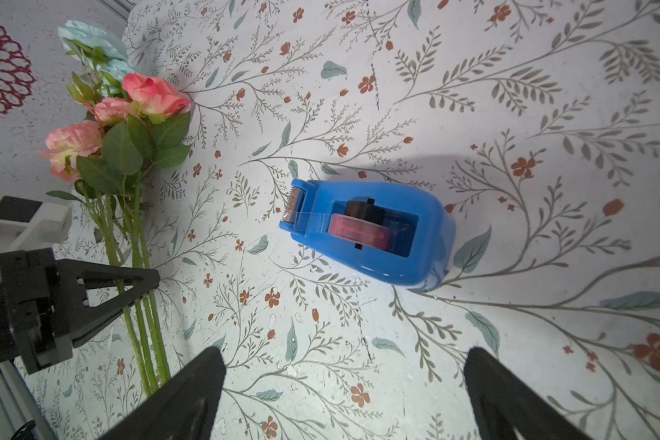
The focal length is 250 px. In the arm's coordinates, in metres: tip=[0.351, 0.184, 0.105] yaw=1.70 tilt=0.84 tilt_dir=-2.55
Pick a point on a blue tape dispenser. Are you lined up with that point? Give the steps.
Blue tape dispenser: pixel (382, 227)
Where the gripper would land if it went straight down: (407, 332)
Gap right in the image ~ 0.002 m
Gap up in the image ~ 0.059 m
Image right, in the arm's axes = (cos(yaw), sin(yaw)) = (cos(1.70), sin(1.70)) = (-0.129, 0.992)
Image up, in the arm's axes = (-sin(yaw), cos(yaw)) = (-0.992, -0.129)
Move = gap right * image right + gap up * image up = 0.002 * (-0.129, 0.992) + 0.059 * (-0.992, -0.129) = (-0.059, -0.006) m
Goal = tip + move = (0.351, 0.184) + (-0.059, -0.006) = (0.292, 0.178) m
Length of the move = sqrt((-0.059)**2 + (-0.006)**2) = 0.059 m
Lined up (within 0.02 m)? 0.059 >= 0.02, so no
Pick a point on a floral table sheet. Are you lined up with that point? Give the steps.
Floral table sheet: pixel (532, 108)
Where the gripper would land if it went straight down: (407, 332)
Gap right in the image ~ 0.092 m
Gap up in the image ~ 0.135 m
Image right, in the arm's axes = (cos(yaw), sin(yaw)) = (cos(1.70), sin(1.70)) = (-0.129, 0.992)
Image up, in the arm's axes = (-sin(yaw), cos(yaw)) = (-0.992, -0.129)
Move = gap right * image right + gap up * image up = 0.092 * (-0.129, 0.992) + 0.135 * (-0.992, -0.129) = (-0.146, 0.074) m
Goal = tip + move = (0.351, 0.184) + (-0.146, 0.074) = (0.205, 0.258) m
Length of the move = sqrt((-0.146)**2 + 0.074**2) = 0.164 m
Lined up (within 0.02 m)? 0.164 >= 0.02, so no
